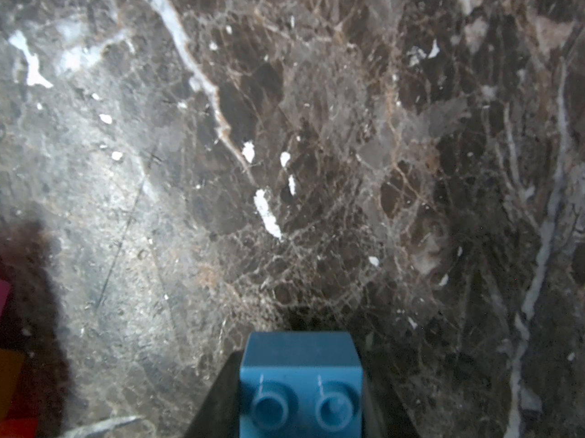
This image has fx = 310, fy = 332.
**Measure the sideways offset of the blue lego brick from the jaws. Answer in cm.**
0.1cm to the right

